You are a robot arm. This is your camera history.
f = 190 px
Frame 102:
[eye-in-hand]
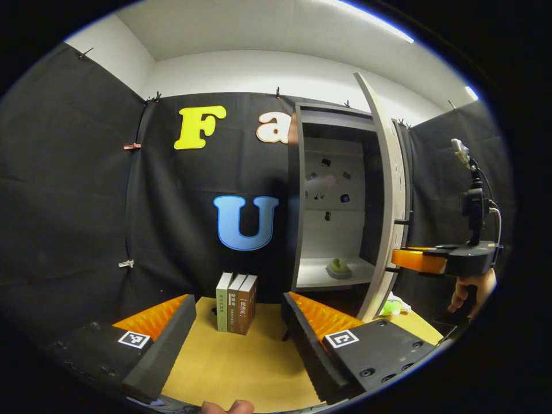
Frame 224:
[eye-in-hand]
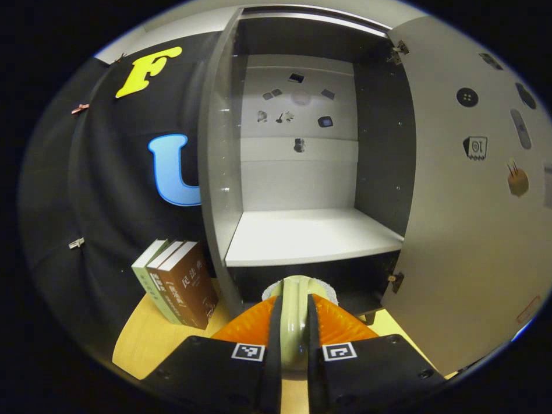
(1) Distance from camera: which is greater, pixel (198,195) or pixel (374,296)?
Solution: Pixel (198,195)
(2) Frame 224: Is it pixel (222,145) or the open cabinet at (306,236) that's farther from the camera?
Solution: The open cabinet at (306,236)
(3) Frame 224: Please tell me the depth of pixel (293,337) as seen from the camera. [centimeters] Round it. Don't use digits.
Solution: Eight centimetres
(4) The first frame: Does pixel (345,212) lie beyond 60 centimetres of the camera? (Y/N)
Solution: Y
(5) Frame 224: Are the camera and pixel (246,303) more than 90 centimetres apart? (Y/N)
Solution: N
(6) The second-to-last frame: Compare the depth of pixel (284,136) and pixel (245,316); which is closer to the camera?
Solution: Pixel (245,316)
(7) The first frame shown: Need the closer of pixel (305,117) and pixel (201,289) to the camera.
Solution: Pixel (305,117)
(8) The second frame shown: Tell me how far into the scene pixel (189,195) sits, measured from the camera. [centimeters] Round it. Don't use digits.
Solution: Sixty-five centimetres
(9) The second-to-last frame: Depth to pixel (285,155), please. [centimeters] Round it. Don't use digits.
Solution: Ninety-six centimetres
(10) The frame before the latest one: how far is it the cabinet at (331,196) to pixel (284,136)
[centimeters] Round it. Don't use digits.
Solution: Forty-six centimetres
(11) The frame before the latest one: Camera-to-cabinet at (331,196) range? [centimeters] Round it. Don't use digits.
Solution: Eighty-five centimetres
